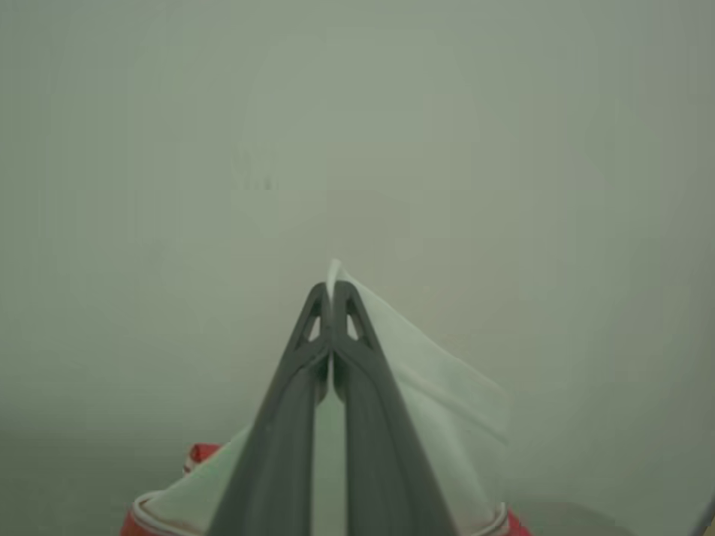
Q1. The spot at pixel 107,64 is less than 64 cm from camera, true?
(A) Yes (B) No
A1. (A)

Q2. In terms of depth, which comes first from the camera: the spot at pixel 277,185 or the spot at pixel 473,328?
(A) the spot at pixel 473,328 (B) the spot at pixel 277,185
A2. (B)

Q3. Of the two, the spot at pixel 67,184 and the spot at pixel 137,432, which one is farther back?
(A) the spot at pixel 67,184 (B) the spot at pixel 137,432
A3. (B)

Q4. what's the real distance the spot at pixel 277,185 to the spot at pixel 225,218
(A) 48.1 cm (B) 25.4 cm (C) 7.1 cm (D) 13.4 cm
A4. (C)

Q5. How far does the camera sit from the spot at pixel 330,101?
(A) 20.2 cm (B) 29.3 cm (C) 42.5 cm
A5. (C)

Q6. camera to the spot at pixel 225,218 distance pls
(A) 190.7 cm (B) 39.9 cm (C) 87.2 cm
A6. (B)

